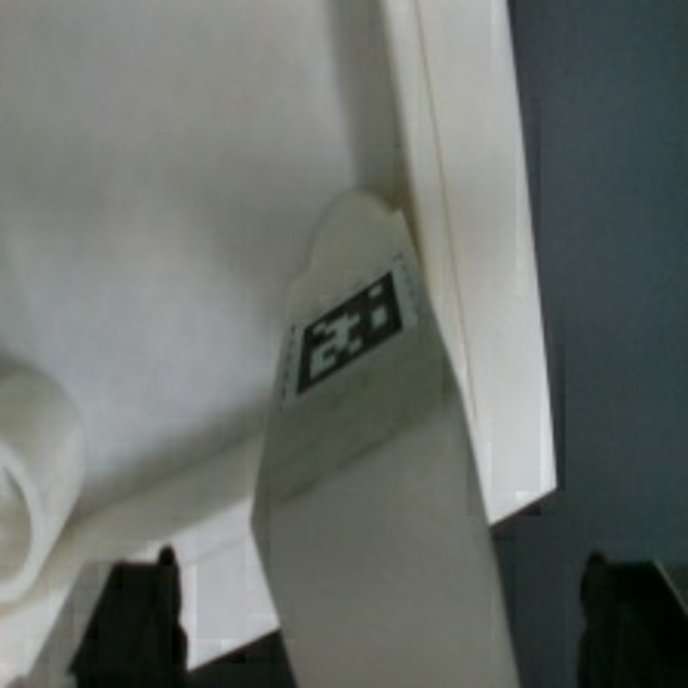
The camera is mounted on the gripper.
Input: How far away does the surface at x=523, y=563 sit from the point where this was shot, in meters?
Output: About 0.181 meters
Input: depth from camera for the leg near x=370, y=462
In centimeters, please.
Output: About 7.2 centimeters
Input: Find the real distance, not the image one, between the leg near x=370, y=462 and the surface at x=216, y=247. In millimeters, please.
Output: About 95 millimeters
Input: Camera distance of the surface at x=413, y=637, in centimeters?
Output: About 7.8 centimeters
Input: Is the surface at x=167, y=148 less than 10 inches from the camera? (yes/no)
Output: Yes
